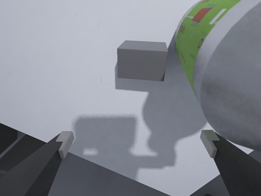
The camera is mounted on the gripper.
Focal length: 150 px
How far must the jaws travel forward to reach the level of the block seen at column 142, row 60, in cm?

4.1

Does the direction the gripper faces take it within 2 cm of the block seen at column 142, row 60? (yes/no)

No

